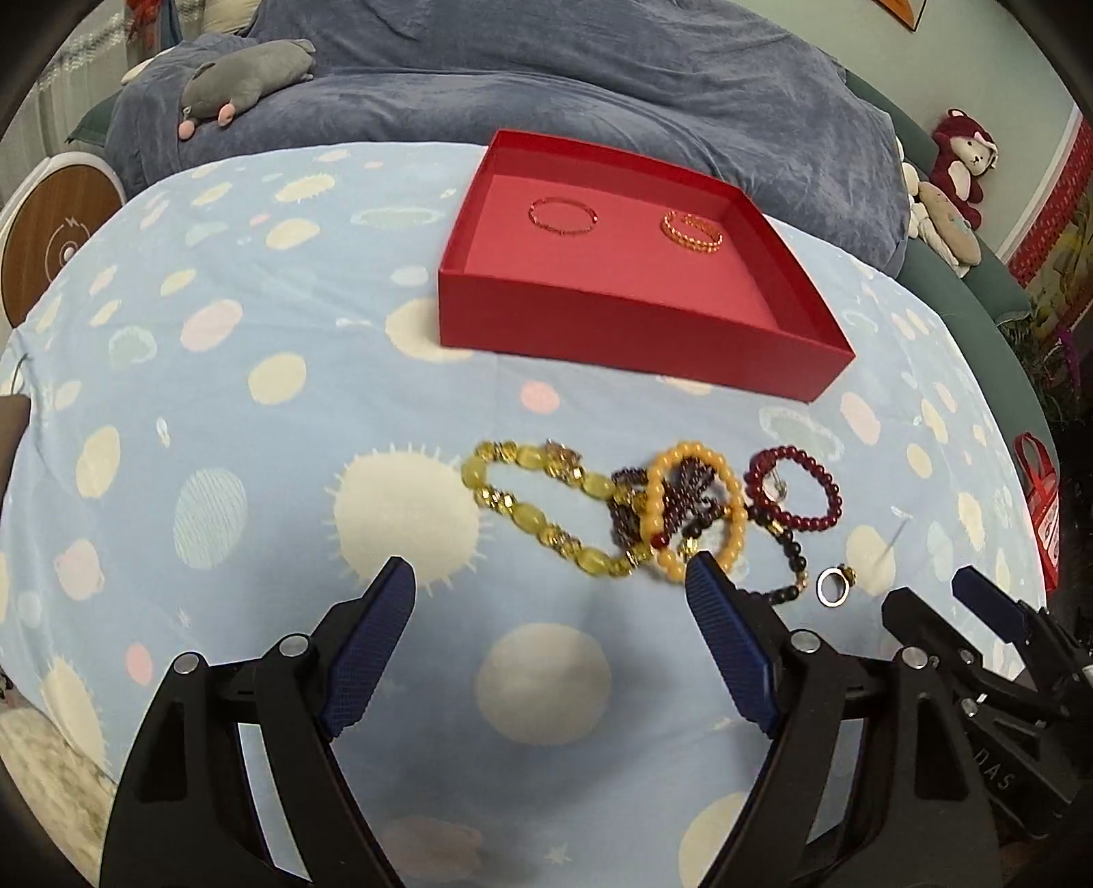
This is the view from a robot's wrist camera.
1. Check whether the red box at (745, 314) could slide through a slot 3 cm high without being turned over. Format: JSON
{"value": false}
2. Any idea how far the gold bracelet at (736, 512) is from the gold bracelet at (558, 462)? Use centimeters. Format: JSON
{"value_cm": 8.7}
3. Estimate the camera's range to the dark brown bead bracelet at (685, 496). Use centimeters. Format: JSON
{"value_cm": 18.3}
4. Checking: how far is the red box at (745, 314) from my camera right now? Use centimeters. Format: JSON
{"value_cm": 28.1}
